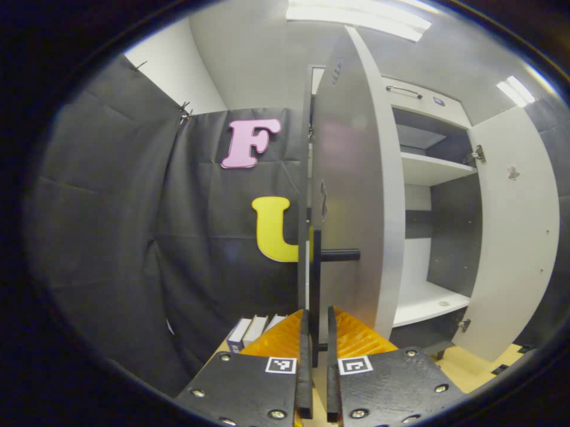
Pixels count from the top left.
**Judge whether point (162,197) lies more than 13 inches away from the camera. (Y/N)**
Y

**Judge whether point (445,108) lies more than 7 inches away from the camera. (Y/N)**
Y

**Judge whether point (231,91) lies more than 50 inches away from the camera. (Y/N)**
Y

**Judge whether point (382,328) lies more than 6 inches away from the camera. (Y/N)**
N

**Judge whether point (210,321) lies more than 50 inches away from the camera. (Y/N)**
N

